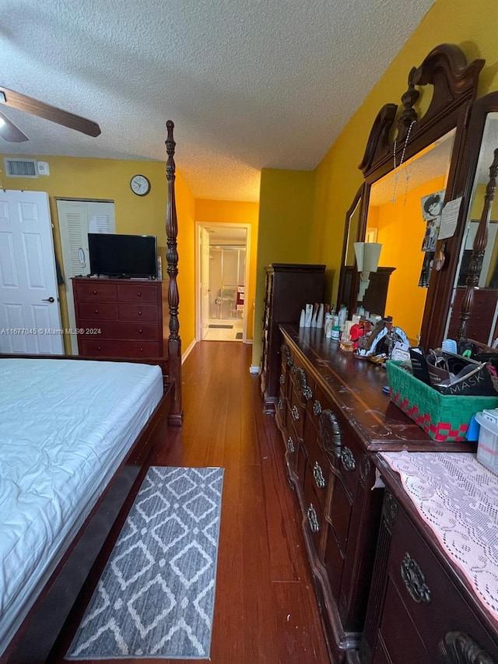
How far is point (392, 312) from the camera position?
143cm

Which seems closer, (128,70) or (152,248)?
(128,70)

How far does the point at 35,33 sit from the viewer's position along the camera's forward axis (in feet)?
4.76

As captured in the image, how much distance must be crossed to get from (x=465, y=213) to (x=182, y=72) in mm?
1825

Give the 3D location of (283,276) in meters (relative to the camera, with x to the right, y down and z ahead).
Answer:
(0.32, -0.50, 2.47)

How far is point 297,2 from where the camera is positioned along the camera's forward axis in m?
1.23

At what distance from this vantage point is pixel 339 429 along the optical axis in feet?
3.12

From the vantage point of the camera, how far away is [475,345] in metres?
0.94

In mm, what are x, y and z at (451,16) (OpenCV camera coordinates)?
(816, -1269, 1088)

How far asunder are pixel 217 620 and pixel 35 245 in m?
3.87

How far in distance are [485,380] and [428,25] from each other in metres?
1.62

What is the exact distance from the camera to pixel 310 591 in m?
1.17

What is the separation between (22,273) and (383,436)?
410 centimetres

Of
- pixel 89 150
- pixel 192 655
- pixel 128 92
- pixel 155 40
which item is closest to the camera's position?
pixel 192 655

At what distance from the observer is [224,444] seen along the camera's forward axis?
2.16 metres

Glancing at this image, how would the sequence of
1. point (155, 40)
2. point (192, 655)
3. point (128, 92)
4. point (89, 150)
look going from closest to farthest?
point (192, 655), point (155, 40), point (128, 92), point (89, 150)

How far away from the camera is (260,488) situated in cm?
172

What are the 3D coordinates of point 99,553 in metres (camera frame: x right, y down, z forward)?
(-0.67, 0.99, 1.21)

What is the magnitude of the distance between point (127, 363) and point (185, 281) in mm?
2307

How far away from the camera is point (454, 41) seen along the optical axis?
1073 mm

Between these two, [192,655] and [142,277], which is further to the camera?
[142,277]

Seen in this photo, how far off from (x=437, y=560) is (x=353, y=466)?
355 millimetres

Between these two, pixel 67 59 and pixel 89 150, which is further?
pixel 89 150
